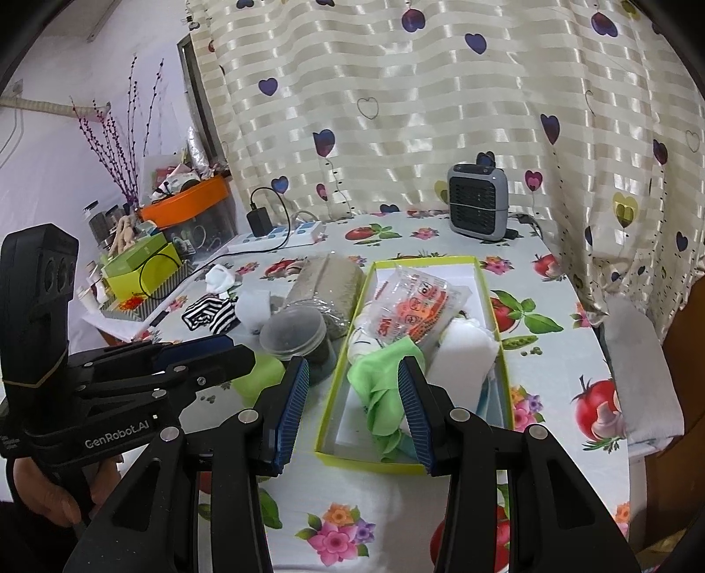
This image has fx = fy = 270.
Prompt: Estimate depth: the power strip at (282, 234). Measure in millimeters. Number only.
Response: 611

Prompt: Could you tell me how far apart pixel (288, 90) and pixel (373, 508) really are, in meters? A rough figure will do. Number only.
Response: 0.75

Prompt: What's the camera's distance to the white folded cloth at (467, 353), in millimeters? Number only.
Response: 187

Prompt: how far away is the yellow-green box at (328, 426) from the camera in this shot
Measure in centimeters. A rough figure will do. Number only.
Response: 21

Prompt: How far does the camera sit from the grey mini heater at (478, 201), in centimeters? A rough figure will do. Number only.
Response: 40

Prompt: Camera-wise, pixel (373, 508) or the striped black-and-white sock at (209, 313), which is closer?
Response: pixel (373, 508)

